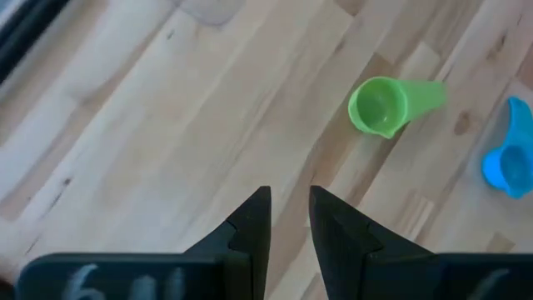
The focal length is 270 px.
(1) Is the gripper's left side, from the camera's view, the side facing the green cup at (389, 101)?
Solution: No
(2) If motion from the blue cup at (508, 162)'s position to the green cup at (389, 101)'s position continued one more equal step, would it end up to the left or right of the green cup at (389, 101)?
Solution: Left
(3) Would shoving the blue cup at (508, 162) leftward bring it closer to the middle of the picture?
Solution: Yes
